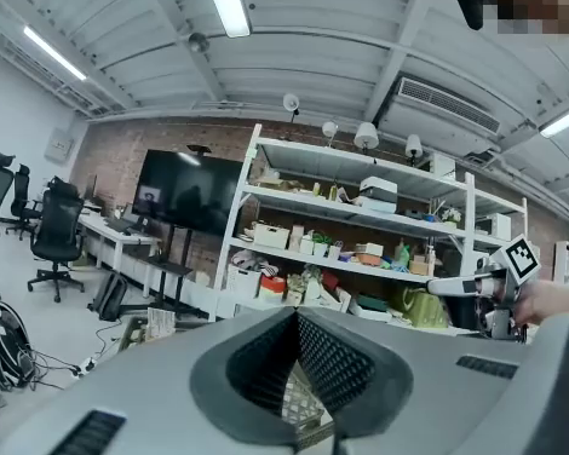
Estimate the real-world distance between the point at column 262, row 223 and the point at column 282, row 132. Round it.
141 centimetres
What distance separates the point at column 184, row 311 from the camera? Round it.
184 centimetres
At what distance from the camera does the point at column 220, row 137 appear? Round it.
221 centimetres
depth of the point at column 346, row 223
Round it.
192 centimetres
How far back from the lens is the point at column 174, row 72? Round it.
179 centimetres
What is the true 3D distance from the point at column 184, row 311 to the point at column 230, row 115? Round it.
249 centimetres
How far from the camera would you say the point at column 282, row 132 is? Round it.
213 centimetres
What depth does the camera see the point at column 262, row 223 at? Round it.
135 centimetres
